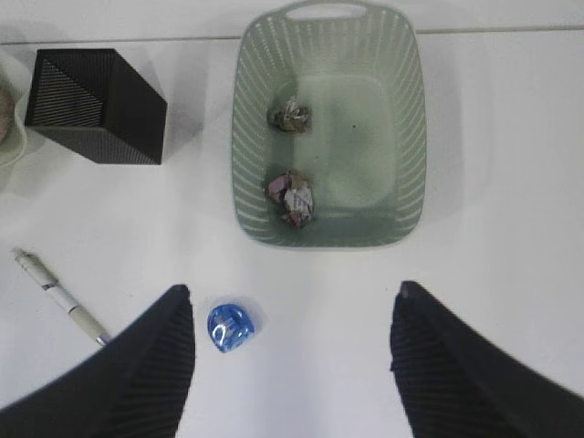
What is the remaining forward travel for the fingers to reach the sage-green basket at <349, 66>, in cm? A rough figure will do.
About 37 cm
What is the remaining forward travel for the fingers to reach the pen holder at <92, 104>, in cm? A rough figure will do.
About 37 cm
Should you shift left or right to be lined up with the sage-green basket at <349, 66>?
Right
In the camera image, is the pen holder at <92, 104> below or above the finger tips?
Above
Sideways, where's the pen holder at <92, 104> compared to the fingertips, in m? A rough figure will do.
Left: 0.20 m
